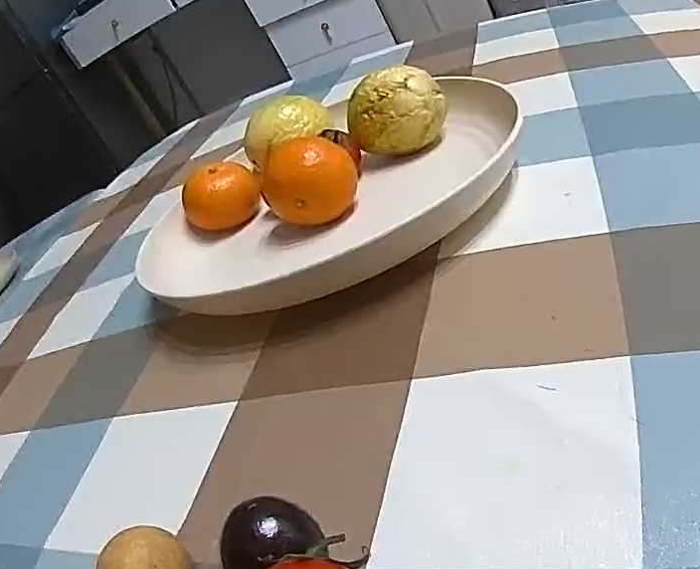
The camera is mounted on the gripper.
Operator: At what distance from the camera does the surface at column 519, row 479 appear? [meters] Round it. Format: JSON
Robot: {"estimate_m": 0.14}
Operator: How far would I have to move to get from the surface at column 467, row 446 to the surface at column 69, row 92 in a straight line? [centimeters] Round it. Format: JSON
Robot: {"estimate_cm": 220}
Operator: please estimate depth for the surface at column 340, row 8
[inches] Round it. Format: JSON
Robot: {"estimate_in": 68}
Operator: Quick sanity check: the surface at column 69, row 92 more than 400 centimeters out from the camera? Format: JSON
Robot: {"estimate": false}
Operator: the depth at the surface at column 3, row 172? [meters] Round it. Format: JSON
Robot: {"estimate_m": 2.22}
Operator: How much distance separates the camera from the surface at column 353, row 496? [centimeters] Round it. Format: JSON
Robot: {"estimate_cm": 15}
